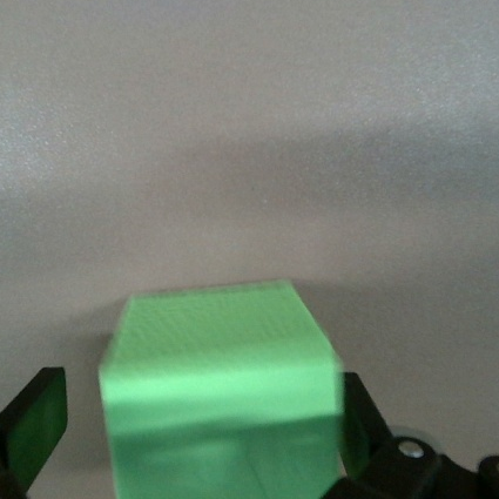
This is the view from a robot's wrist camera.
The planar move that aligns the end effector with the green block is 0.8 centimeters to the right and 2.2 centimeters up.
